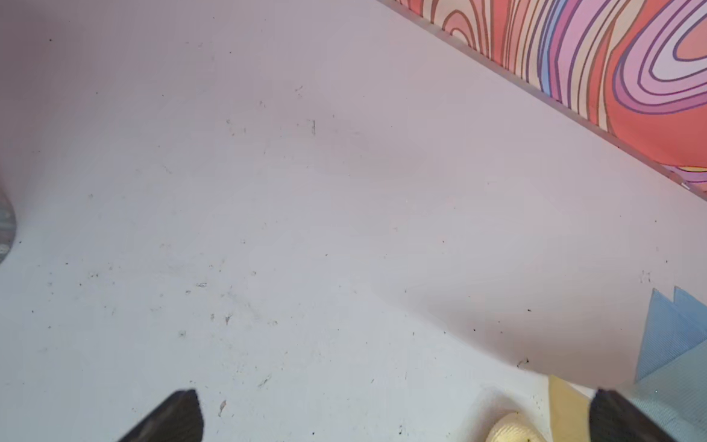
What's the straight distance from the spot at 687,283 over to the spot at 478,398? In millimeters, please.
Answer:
396
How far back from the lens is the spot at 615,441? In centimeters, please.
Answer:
9
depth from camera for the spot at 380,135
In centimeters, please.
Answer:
46
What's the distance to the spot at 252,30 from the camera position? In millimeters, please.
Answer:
448
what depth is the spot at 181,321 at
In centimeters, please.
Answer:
35
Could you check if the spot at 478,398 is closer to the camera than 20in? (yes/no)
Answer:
Yes
